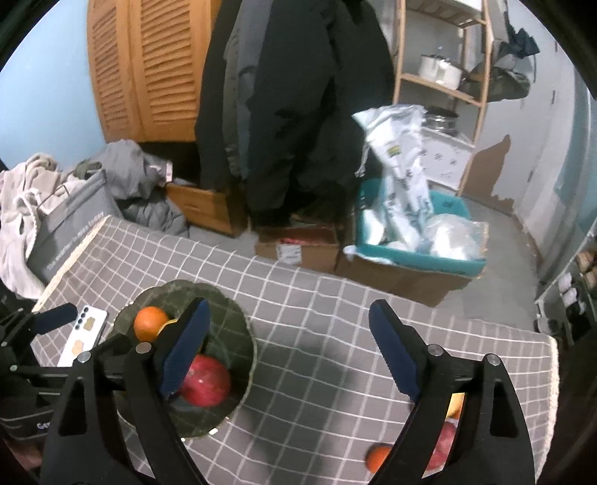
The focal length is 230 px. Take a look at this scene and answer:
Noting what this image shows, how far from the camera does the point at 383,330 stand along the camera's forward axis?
0.302 ft

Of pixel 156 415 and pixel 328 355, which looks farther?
pixel 328 355

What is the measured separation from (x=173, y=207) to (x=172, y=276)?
2.057 feet

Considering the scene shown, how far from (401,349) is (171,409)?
322mm

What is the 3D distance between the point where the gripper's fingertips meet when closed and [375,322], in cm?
4.9

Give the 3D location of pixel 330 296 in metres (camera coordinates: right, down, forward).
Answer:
(0.064, 0.083, 0.341)

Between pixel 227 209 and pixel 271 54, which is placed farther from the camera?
pixel 227 209

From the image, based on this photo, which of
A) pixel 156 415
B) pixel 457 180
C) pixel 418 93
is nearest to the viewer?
pixel 156 415

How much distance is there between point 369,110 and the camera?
0.393 metres

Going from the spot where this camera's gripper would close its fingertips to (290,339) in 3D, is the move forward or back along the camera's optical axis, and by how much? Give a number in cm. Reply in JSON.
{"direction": "forward", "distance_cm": 16.6}

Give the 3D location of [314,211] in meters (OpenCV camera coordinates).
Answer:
(0.102, -0.118, 0.903)

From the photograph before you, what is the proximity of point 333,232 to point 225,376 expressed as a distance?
0.596m

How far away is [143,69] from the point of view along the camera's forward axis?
511 millimetres

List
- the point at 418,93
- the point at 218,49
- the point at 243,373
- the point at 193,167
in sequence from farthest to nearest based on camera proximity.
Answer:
the point at 193,167 → the point at 418,93 → the point at 218,49 → the point at 243,373

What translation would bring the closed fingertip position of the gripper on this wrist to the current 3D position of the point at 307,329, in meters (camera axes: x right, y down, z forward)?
(0.025, 0.086, 0.174)

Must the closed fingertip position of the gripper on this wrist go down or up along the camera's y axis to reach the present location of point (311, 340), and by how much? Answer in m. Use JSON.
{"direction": "down", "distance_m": 0.098}

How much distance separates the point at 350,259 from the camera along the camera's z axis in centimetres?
51.7

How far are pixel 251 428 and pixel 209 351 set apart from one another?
131 mm

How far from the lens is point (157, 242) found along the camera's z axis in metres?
0.422

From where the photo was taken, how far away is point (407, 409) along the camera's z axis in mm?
228

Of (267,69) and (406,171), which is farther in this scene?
(406,171)

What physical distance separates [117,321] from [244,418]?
238 millimetres

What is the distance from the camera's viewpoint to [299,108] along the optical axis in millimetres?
426

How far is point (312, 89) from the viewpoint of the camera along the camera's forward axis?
41.2 centimetres

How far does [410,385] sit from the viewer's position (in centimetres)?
6.1

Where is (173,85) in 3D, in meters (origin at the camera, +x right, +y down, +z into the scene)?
(-0.373, -0.504, 0.548)

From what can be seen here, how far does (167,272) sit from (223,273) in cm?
11.7
